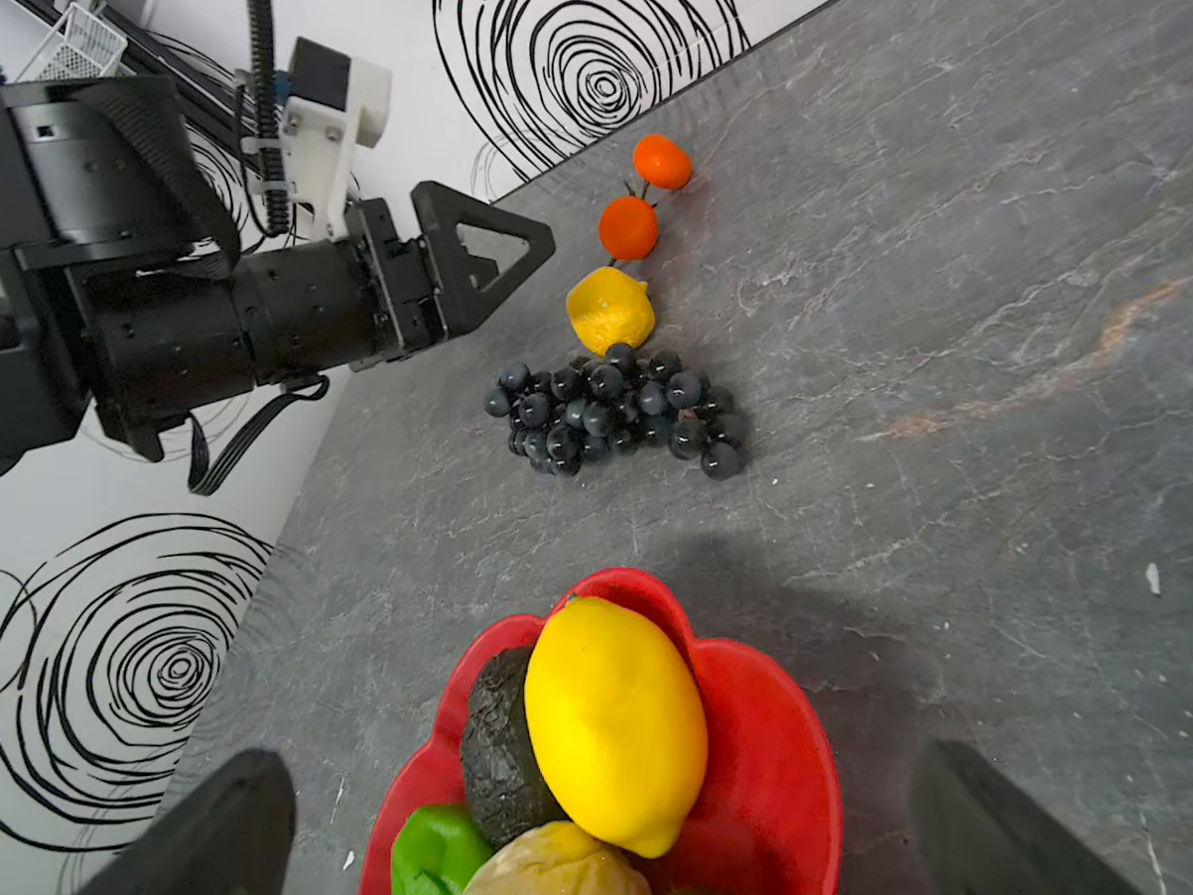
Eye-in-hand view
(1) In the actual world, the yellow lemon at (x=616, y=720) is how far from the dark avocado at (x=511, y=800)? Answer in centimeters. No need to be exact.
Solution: 7 cm
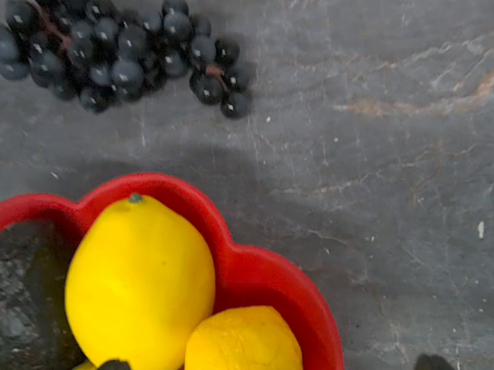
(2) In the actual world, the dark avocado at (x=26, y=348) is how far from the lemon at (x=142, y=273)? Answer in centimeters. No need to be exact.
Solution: 7 cm
